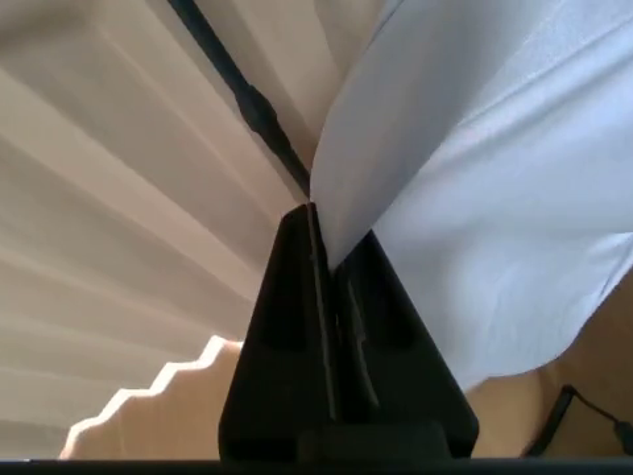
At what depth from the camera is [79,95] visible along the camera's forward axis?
542 millimetres

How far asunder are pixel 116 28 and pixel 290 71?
0.27 m

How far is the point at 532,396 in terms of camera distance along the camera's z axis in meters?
0.98

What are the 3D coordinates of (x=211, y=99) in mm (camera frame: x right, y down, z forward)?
(-150, -196, 611)

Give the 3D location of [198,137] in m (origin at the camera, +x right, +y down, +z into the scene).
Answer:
(-0.205, -0.172, 0.742)

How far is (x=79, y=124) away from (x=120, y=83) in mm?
86

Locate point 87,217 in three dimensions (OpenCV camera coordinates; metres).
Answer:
(-0.399, -0.036, 0.735)

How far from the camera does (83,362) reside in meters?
1.08

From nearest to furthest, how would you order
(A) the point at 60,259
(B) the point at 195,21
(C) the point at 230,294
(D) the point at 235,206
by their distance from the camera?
(B) the point at 195,21, (A) the point at 60,259, (D) the point at 235,206, (C) the point at 230,294

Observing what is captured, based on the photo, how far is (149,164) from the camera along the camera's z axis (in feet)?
2.18

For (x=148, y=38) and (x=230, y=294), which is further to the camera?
(x=230, y=294)

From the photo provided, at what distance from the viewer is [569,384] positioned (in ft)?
3.18

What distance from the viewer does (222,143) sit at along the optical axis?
76.6 cm

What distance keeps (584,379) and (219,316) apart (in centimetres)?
84.9

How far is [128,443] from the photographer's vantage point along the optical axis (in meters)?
1.35

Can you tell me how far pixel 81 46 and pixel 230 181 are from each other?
360mm

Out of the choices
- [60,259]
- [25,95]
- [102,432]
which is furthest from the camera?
[102,432]

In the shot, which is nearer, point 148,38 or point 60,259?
point 148,38

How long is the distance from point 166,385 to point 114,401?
17.3 centimetres

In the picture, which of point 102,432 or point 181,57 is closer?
point 181,57

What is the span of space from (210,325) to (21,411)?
2.025 ft

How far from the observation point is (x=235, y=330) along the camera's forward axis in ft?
4.02

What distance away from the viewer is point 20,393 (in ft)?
3.60
